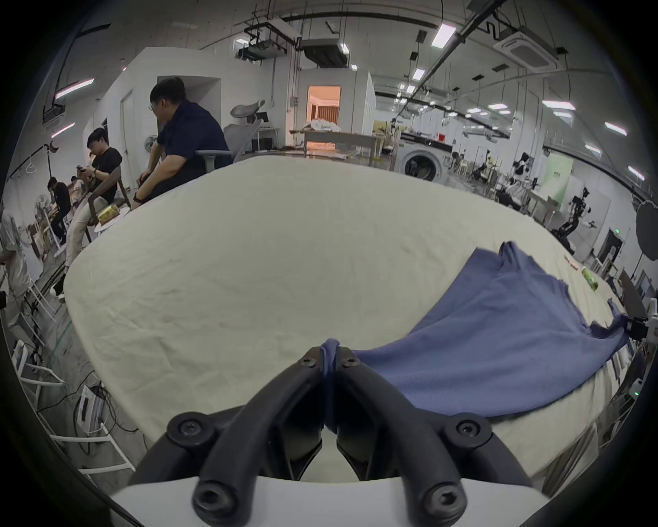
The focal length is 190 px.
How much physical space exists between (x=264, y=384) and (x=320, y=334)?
76mm

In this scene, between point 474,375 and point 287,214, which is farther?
point 287,214

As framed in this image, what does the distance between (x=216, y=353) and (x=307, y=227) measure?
264mm

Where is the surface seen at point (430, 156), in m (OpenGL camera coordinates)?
(1.046, 1.111, -1.637)

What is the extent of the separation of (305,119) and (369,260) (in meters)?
7.269

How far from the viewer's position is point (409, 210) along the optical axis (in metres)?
0.487

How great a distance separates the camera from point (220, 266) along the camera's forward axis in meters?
0.254

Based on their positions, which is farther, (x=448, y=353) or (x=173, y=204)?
(x=173, y=204)

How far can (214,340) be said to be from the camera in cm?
16.9

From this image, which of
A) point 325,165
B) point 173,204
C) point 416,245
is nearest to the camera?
point 416,245

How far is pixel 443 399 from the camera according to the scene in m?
0.105

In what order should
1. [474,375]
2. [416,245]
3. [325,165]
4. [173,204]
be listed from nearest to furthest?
[474,375], [416,245], [173,204], [325,165]

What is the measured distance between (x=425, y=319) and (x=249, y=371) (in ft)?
0.673

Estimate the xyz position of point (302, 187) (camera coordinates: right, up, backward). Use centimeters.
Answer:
(-8.1, 23.3, -55.6)

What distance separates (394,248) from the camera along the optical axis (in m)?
0.331

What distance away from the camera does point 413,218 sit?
44.6cm

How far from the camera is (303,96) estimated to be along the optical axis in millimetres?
4935

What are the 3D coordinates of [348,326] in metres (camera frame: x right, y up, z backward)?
(0.020, -0.068, -0.203)

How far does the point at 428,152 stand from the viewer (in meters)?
1.609

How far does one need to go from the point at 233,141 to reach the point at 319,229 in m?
1.370

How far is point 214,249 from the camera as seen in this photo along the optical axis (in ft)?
0.934

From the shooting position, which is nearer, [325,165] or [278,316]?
[278,316]

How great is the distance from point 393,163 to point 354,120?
4967 mm
